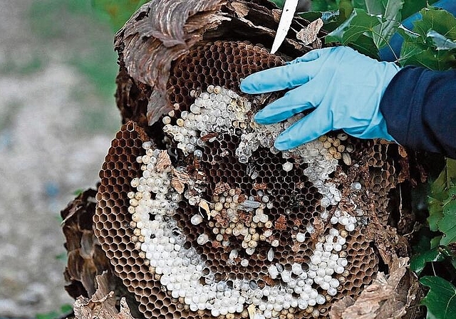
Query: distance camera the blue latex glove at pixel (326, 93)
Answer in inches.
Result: roughly 42.8 inches
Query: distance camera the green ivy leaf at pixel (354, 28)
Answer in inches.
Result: roughly 41.6 inches
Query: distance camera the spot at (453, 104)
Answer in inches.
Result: roughly 39.4 inches
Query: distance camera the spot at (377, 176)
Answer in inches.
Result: roughly 43.9 inches
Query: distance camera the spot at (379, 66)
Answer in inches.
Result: roughly 42.5 inches
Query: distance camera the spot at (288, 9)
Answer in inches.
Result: roughly 42.3 inches
